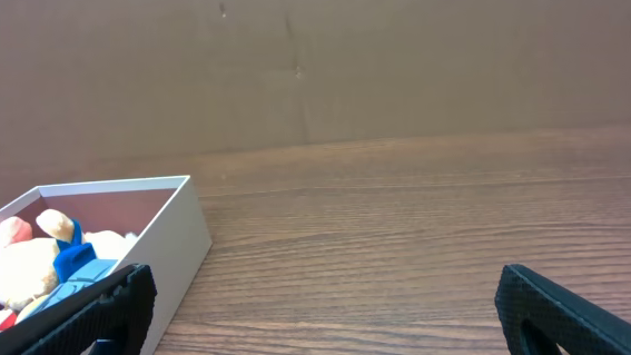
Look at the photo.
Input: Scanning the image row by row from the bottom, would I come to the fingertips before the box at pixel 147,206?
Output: yes
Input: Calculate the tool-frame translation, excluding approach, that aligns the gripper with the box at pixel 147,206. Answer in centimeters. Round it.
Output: 20 cm left, 15 cm down
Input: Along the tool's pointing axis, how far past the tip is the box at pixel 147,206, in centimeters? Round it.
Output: 27 cm
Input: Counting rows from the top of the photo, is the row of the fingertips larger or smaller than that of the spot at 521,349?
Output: smaller
